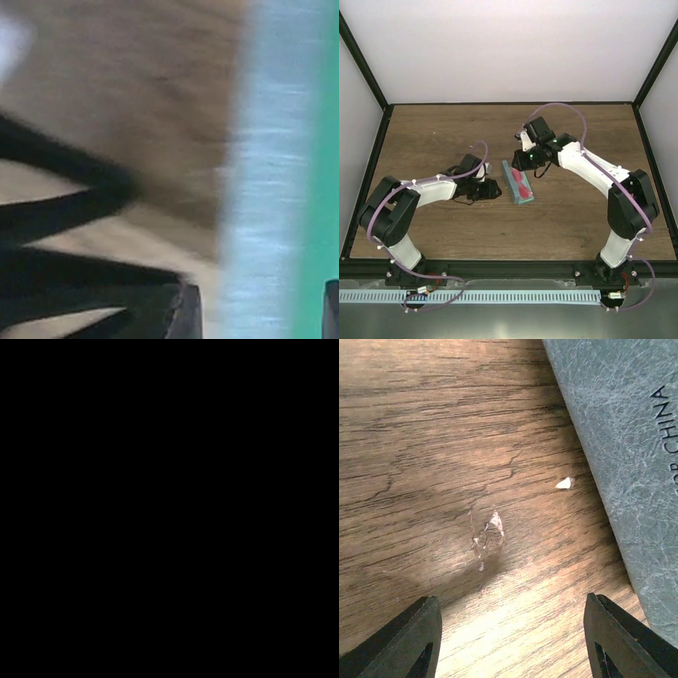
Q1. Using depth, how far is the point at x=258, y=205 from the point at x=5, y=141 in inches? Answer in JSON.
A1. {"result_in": 4.2}

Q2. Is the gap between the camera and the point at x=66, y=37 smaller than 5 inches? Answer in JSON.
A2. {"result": false}

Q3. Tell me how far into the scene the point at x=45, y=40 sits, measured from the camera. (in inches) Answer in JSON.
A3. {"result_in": 10.9}

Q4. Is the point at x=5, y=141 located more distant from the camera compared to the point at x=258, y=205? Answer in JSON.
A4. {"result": true}

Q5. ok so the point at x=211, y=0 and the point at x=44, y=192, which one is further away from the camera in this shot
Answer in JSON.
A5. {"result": "point at x=44, y=192"}

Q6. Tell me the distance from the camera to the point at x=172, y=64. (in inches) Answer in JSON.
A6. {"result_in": 9.8}

